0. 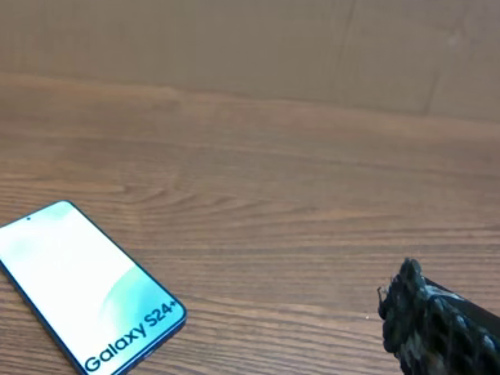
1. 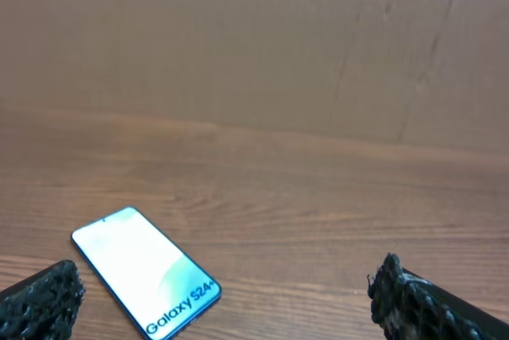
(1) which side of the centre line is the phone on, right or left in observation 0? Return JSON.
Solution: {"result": "left"}
